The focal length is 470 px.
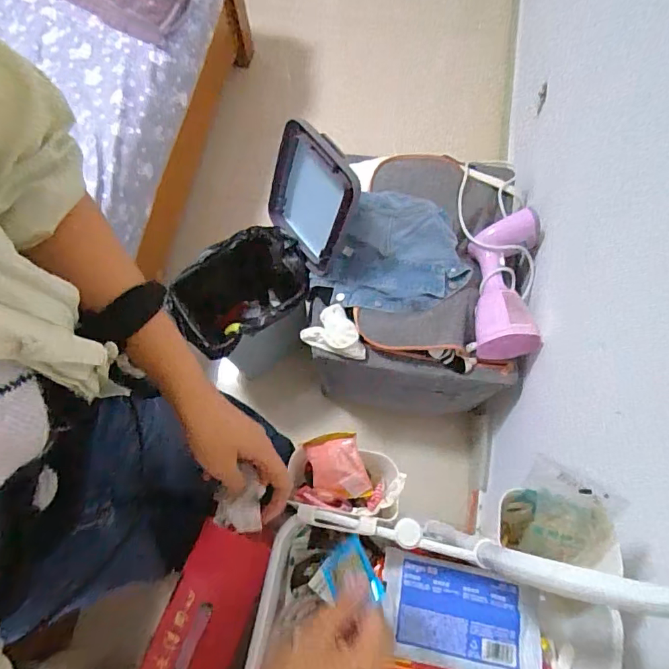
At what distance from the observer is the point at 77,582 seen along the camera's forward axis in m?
0.43

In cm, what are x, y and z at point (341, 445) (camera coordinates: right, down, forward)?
(0.6, 10.2, 43.4)

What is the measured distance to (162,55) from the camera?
40.97 inches

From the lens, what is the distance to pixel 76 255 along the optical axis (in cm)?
31.3

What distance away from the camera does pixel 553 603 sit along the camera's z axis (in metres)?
0.45

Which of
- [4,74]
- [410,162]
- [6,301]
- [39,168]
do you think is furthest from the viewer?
[410,162]

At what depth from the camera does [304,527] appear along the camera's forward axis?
46.3 cm

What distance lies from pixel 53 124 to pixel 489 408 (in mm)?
983

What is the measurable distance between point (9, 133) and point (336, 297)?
722 mm

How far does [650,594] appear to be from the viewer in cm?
29.0

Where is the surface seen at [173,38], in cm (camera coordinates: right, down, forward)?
(-35.6, -65.6, 103.7)

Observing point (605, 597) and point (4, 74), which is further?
point (605, 597)

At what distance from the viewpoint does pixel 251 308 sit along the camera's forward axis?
1201 millimetres

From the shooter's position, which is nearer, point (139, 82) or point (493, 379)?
point (493, 379)

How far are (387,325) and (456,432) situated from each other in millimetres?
496

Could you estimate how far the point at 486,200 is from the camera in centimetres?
106.2

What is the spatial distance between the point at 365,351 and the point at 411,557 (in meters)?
0.50

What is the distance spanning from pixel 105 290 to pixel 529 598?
0.45 m

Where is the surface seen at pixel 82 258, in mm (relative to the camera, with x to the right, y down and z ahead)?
(-169, -51, 315)

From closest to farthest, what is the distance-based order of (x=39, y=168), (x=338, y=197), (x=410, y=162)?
(x=39, y=168) < (x=338, y=197) < (x=410, y=162)

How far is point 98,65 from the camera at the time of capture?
1018 millimetres

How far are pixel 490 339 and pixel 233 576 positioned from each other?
0.60 m

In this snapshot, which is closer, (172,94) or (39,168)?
(39,168)
